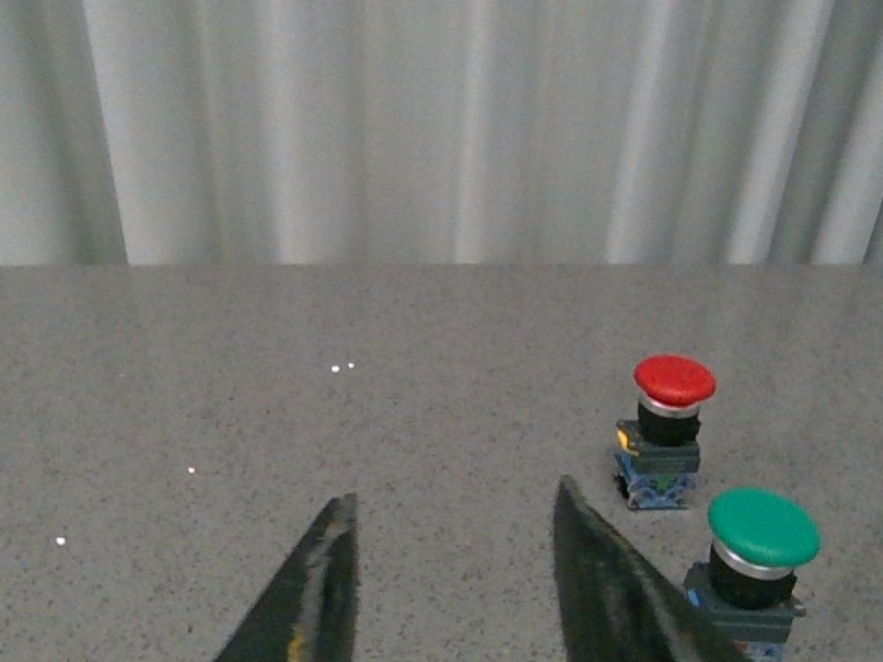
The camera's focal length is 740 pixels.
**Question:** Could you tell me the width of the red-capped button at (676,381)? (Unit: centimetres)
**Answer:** 3.7 cm.

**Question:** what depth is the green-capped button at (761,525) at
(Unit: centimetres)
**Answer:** 26.9 cm.

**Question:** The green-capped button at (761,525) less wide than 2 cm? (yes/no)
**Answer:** No.

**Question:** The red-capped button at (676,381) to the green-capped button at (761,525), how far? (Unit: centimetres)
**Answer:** 9.9 cm.

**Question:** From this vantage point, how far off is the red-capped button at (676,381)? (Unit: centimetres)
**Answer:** 35.4 cm.

